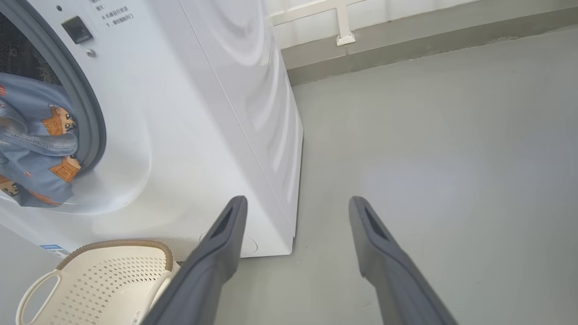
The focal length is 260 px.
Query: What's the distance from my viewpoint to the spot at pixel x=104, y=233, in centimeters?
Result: The depth of the spot at pixel x=104, y=233 is 48.1cm.
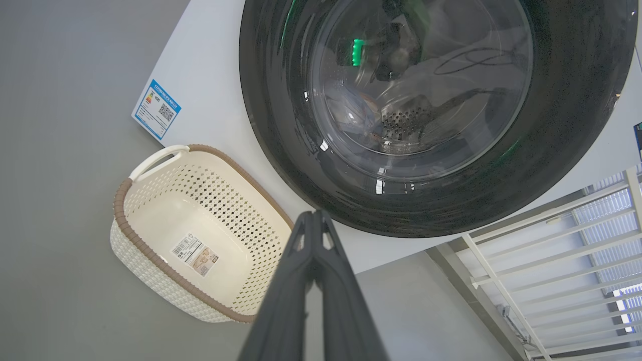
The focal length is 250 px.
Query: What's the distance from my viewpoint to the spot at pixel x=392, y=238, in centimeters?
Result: The depth of the spot at pixel x=392, y=238 is 47.8cm.
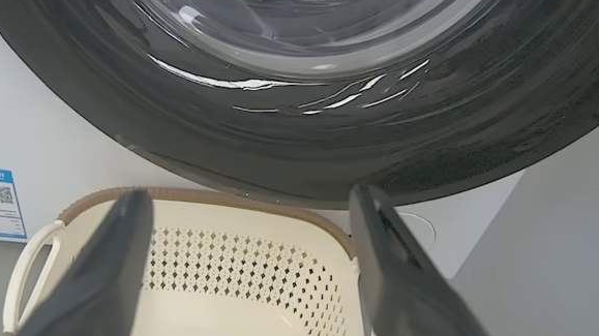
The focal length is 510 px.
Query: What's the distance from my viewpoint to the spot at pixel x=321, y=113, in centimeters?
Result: The depth of the spot at pixel x=321, y=113 is 38.4cm.
